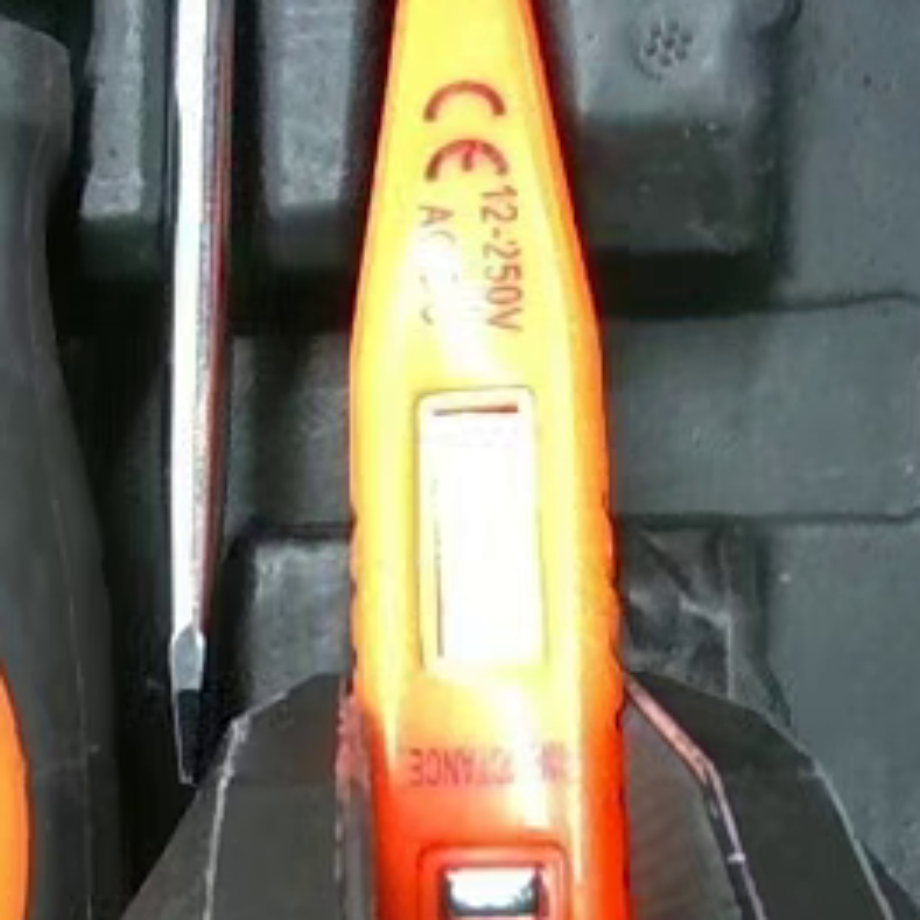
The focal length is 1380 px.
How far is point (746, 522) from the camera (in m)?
0.114
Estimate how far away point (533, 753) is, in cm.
8.9
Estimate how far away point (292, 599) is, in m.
0.107
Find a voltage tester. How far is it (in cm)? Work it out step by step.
Pixel: (477, 372)
Opposite edges: (351, 540), (609, 528)
Apparent size = sqrt((609 - 351)^2 + (540 - 528)^2) = 258 px
True size ≈ 1.8 cm
Distance from the camera = focal length * true size / apparent size = 1380 * 1.8 / 258 = 9.6 cm
